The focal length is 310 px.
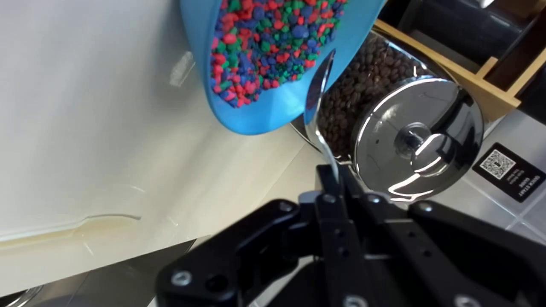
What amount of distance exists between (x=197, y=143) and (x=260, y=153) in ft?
0.458

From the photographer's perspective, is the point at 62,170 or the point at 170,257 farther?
the point at 170,257

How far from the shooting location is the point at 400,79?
0.971ft

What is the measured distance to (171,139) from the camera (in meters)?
0.277

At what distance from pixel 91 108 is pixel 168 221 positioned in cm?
20.8

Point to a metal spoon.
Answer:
[318, 94]

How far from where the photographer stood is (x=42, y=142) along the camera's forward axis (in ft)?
0.624

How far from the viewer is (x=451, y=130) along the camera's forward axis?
294mm

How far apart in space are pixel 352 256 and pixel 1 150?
0.198 m

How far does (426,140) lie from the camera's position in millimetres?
293

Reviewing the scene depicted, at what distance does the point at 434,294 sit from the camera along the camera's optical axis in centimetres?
7.2

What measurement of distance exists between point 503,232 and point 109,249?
1.098 ft

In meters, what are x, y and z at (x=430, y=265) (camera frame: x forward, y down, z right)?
(0.082, 0.029, 0.041)

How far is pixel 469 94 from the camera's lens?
0.284 meters

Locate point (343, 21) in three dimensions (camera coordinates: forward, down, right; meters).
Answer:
(0.264, -0.111, 0.057)

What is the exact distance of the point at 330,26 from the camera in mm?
257

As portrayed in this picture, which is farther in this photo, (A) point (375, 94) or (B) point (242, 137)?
(B) point (242, 137)

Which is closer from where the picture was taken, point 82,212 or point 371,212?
point 371,212
